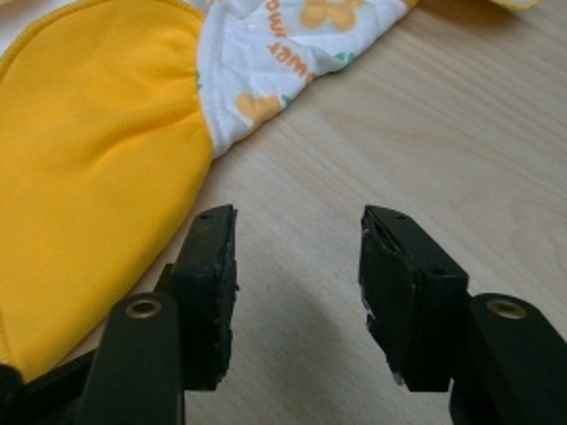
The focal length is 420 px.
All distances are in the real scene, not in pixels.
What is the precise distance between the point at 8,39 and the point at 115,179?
0.267 feet

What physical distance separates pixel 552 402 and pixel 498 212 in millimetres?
109

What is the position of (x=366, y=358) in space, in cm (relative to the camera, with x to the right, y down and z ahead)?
(2.3, 4.1, 12.0)

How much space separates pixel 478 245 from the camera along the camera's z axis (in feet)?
0.468

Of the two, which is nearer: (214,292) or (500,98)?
(214,292)

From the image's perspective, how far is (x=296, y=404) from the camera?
112 mm

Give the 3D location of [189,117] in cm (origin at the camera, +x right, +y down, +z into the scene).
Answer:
(-3.4, -3.4, 15.0)

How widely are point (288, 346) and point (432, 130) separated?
0.099 m

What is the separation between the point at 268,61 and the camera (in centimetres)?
16.5

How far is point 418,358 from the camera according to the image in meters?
0.074

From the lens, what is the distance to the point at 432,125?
166 mm

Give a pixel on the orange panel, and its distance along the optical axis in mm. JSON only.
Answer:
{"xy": [84, 146], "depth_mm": 140}

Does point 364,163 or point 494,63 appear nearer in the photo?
point 364,163

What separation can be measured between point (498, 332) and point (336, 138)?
0.341 ft

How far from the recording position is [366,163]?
0.501 feet

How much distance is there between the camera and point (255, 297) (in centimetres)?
12.4

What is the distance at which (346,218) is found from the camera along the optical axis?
0.462 feet

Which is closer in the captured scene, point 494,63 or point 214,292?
point 214,292
